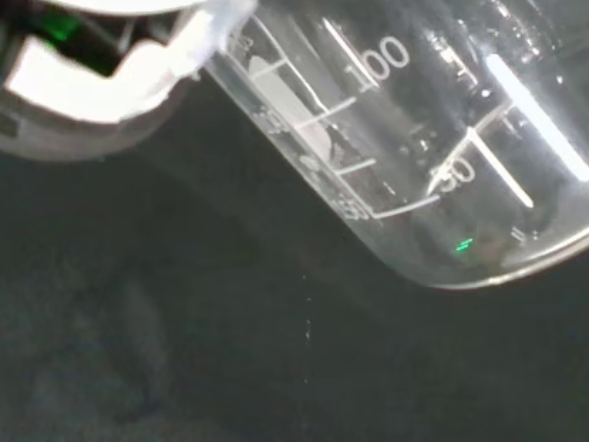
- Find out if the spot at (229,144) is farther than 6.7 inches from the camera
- Yes.
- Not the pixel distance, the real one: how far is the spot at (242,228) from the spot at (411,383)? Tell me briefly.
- About 3.4 inches apart.
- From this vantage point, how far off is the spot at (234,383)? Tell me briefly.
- Estimated at 11.4 inches.
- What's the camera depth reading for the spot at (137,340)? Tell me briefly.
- The spot at (137,340) sits about 10.8 inches away.
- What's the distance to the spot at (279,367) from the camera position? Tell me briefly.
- Estimated at 11.6 inches.
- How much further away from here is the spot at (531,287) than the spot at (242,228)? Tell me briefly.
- Around 1.9 inches, I think.
